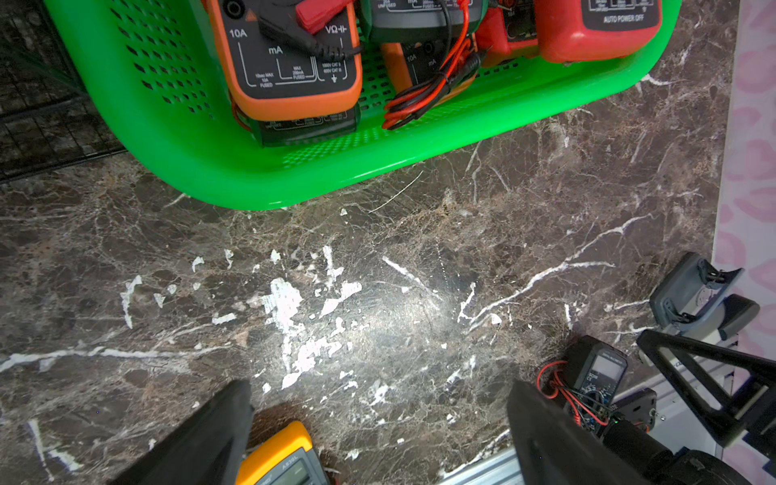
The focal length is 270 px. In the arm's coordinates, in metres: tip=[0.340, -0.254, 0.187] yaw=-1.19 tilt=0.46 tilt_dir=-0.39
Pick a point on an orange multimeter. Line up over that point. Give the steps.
Orange multimeter: at (284, 85)
Going straight down, the gripper lands at: (321, 272)
Gap right in the picture ≈ -0.026 m
Gap up in the picture ≈ 0.121 m
Picture right, in the arm's axes = (cos(yaw), sin(yaw)) = (cos(-1.19), sin(-1.19)) = (0.372, -0.928)
Picture up, in the arm's axes = (-sin(yaw), cos(yaw)) = (0.928, 0.372)
Move = gap right × picture right + gap up × picture up = -0.026 × (0.372, -0.928) + 0.121 × (0.928, 0.372) = (0.103, 0.069) m
Goal = tip + move = (0.340, -0.254) + (0.103, 0.069) = (0.443, -0.185) m
Length of the move = √(0.103² + 0.069²) = 0.124 m
Already lined up (within 0.02 m)? 0.124 ≥ 0.02, so no
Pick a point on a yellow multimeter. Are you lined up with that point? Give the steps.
Yellow multimeter: at (284, 462)
Going straight down, the gripper lands at: (321, 272)
Gap right in the picture ≈ -0.041 m
Gap up in the picture ≈ -0.151 m
Picture right, in the arm's axes = (cos(yaw), sin(yaw)) = (cos(-1.19), sin(-1.19)) = (0.372, -0.928)
Picture up, in the arm's axes = (-sin(yaw), cos(yaw)) = (0.928, 0.372)
Move = gap right × picture right + gap up × picture up = -0.041 × (0.372, -0.928) + (-0.151) × (0.928, 0.372) = (-0.155, -0.018) m
Goal = tip + move = (0.340, -0.254) + (-0.155, -0.018) = (0.185, -0.272) m
Length of the move = √((-0.155)² + (-0.018)²) = 0.156 m
Lined up (within 0.02 m)? 0.156 ≥ 0.02, so no
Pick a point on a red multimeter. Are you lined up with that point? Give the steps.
Red multimeter: at (583, 29)
Going straight down, the gripper lands at: (321, 272)
Gap right in the picture ≈ 0.148 m
Gap up in the picture ≈ 0.158 m
Picture right, in the arm's axes = (cos(yaw), sin(yaw)) = (cos(-1.19), sin(-1.19)) = (0.372, -0.928)
Picture up, in the arm's axes = (-sin(yaw), cos(yaw)) = (0.928, 0.372)
Move = gap right × picture right + gap up × picture up = 0.148 × (0.372, -0.928) + 0.158 × (0.928, 0.372) = (0.202, -0.079) m
Goal = tip + move = (0.340, -0.254) + (0.202, -0.079) = (0.542, -0.333) m
Length of the move = √(0.202² + (-0.079)²) = 0.217 m
Lined up (within 0.02 m)? 0.217 ≥ 0.02, so no
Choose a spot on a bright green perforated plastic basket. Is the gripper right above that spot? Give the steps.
Bright green perforated plastic basket: at (149, 71)
Going straight down, the gripper lands at: (321, 272)
Gap right in the picture ≈ -0.092 m
Gap up in the picture ≈ 0.126 m
Picture right, in the arm's axes = (cos(yaw), sin(yaw)) = (cos(-1.19), sin(-1.19)) = (0.372, -0.928)
Picture up, in the arm's axes = (-sin(yaw), cos(yaw)) = (0.928, 0.372)
Move = gap right × picture right + gap up × picture up = -0.092 × (0.372, -0.928) + 0.126 × (0.928, 0.372) = (0.083, 0.132) m
Goal = tip + move = (0.340, -0.254) + (0.083, 0.132) = (0.423, -0.122) m
Length of the move = √(0.083² + 0.132²) = 0.156 m
Lined up (within 0.02 m)? 0.156 ≥ 0.02, so no
